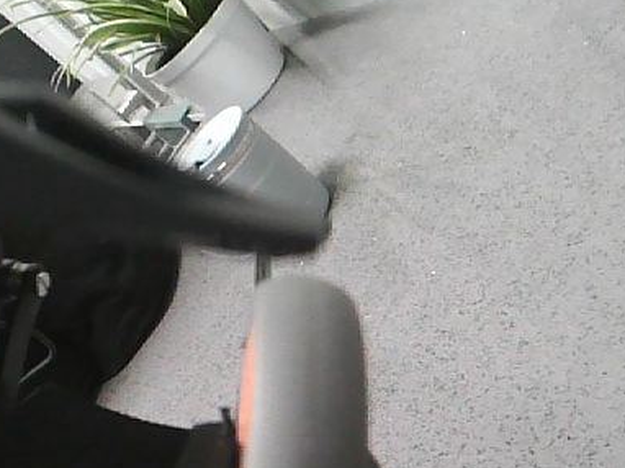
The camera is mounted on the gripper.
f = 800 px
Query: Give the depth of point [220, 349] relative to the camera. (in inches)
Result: 30.2 in.
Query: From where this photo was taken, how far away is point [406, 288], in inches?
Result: 24.0 in.
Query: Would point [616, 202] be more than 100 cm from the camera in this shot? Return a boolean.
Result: False
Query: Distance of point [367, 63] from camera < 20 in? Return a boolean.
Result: False
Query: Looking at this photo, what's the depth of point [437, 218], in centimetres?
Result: 64.3 cm.
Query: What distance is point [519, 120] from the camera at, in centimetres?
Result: 65.0 cm.
